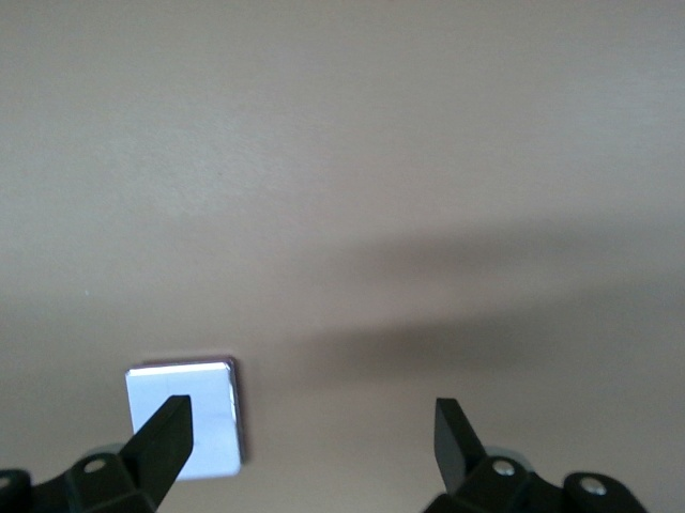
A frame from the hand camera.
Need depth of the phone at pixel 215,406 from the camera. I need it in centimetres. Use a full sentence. Looking through the camera, the phone at pixel 215,406 is about 28.8 centimeters away.
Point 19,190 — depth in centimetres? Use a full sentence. From the viewpoint of this photo, point 19,190 is 28.7 centimeters away.
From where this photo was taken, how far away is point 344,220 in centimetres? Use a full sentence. The picture puts point 344,220 at a depth of 28.6 centimeters.
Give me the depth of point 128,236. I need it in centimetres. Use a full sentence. Point 128,236 appears at a camera distance of 28.9 centimeters.
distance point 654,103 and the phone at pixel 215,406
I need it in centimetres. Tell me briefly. Straight-line distance, point 654,103 to the phone at pixel 215,406: 36.0 centimeters.
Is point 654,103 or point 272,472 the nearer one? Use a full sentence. Comparing how far point 654,103 and point 272,472 are from the camera, the nearer is point 654,103.
